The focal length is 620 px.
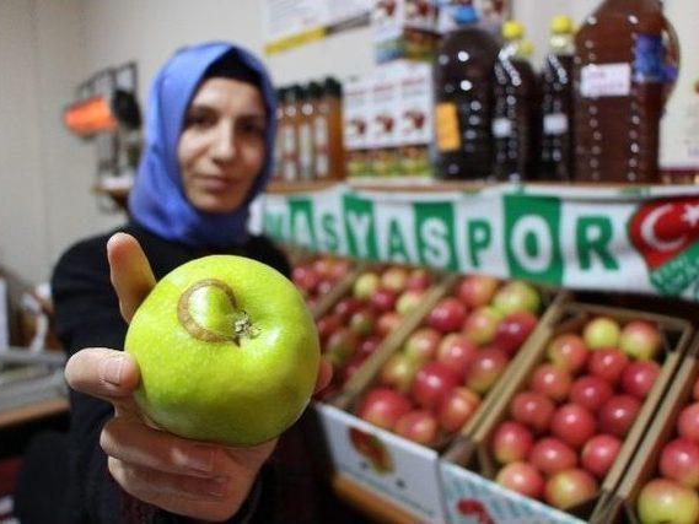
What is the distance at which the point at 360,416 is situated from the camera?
1141 mm

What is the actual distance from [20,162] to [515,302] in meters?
0.85

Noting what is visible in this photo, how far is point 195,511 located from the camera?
1.56 feet

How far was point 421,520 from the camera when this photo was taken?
3.32 feet

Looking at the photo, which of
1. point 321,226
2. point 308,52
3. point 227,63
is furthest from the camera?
point 308,52

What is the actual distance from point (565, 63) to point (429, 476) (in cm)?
73

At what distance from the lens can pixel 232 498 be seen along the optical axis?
1.64 ft

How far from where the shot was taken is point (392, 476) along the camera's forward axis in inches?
41.2

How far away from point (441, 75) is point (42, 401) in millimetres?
1298

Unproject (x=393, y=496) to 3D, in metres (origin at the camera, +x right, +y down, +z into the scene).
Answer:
(0.08, 0.40, 1.07)

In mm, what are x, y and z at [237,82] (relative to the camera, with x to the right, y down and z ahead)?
(-181, -291, 1013)

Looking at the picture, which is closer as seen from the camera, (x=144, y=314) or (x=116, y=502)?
(x=144, y=314)

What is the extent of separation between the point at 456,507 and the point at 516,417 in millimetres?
171

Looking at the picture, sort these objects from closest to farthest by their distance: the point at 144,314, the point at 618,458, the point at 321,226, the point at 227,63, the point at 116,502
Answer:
1. the point at 144,314
2. the point at 116,502
3. the point at 618,458
4. the point at 227,63
5. the point at 321,226

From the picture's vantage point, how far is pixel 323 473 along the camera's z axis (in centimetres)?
122

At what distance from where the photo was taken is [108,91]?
6.31ft

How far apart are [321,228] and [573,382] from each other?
2.78ft

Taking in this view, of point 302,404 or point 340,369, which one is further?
point 340,369

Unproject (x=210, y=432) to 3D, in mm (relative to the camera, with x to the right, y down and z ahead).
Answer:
(-79, 97, 354)

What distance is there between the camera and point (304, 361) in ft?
1.15

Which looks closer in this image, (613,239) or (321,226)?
(613,239)

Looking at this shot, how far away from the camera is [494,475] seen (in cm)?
94

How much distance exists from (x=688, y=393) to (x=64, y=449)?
113 centimetres
